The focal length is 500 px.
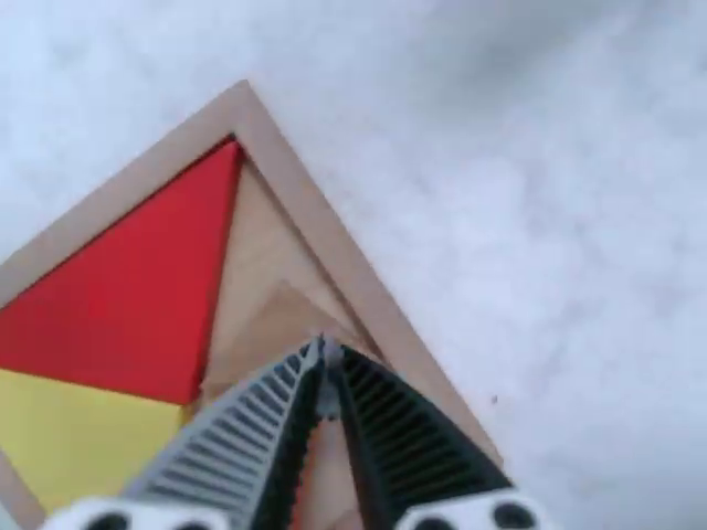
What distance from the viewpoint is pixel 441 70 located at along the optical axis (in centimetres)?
12.8

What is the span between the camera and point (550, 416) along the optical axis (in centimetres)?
13.5

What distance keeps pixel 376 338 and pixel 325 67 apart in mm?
71

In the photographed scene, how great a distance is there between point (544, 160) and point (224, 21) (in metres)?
0.090

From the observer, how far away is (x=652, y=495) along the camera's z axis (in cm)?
13.5

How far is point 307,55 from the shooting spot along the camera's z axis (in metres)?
0.130

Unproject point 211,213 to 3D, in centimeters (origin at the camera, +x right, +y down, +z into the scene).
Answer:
(-3.6, -1.3, 12.6)

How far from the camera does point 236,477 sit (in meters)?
0.084

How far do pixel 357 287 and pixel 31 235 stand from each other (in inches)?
3.61

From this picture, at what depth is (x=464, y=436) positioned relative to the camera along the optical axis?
9.2 cm

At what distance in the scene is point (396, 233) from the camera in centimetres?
13.3

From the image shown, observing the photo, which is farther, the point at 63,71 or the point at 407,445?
the point at 63,71

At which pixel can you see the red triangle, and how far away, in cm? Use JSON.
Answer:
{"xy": [134, 287], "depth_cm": 12.9}

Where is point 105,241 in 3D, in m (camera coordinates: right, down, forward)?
(-0.064, -0.006, 0.128)

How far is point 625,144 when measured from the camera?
12.8 centimetres

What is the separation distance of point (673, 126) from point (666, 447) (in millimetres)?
84

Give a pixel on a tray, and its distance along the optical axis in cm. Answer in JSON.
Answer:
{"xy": [310, 211], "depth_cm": 12.5}

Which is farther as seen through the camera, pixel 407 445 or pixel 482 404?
pixel 482 404
